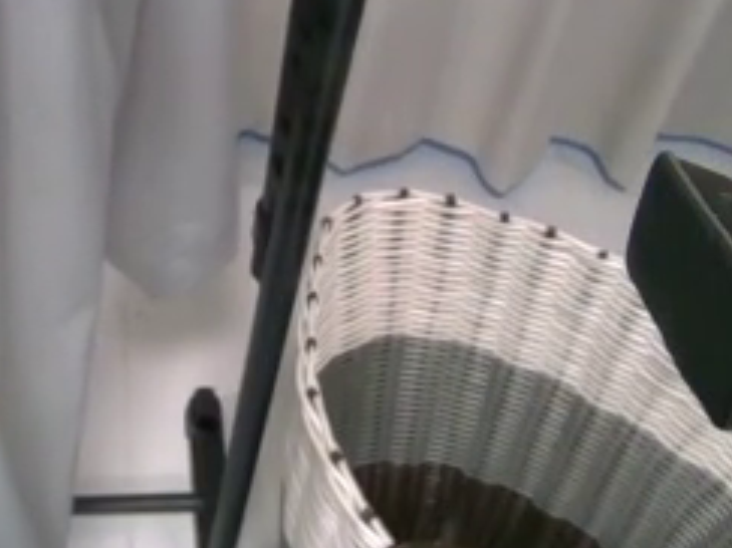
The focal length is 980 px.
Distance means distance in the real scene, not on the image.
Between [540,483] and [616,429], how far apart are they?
10.8 centimetres

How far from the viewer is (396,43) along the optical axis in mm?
1317

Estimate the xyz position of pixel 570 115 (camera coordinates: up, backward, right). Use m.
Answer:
(0.238, -1.489, 0.295)

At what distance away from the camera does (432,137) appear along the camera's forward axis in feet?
4.92

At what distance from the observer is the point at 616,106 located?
58.67 inches

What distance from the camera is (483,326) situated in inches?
32.50

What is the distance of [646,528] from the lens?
855 millimetres

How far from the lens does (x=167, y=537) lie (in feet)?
3.29

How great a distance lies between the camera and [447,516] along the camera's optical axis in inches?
37.24

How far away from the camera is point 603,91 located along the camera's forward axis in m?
1.47

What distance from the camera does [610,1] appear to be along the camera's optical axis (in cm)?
131.7

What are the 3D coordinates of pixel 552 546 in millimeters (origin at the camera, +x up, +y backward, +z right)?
(-241, -920, 160)

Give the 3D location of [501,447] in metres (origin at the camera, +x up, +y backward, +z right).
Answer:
(-0.151, -0.900, 0.114)
